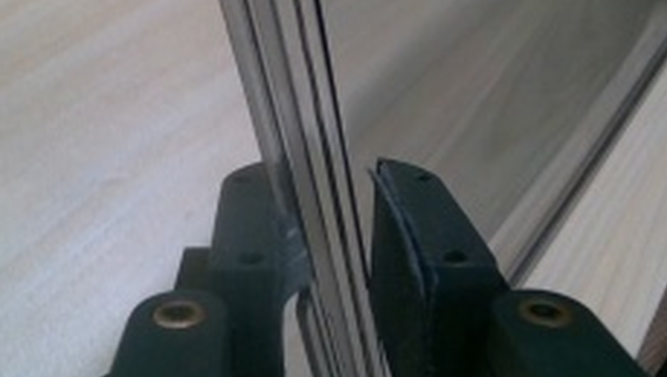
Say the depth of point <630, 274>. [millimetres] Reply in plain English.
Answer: Point <630, 274> is at a depth of 221 millimetres.
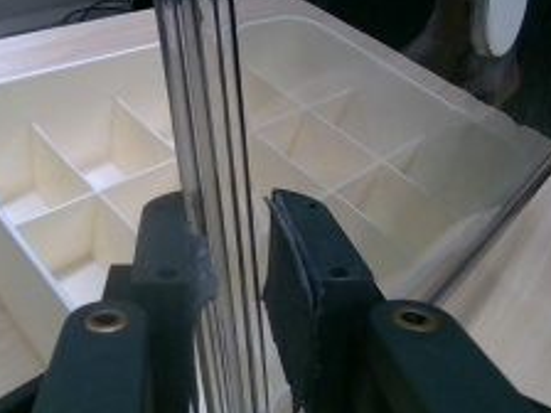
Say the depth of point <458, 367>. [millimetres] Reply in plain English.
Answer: Point <458, 367> is at a depth of 68 millimetres.
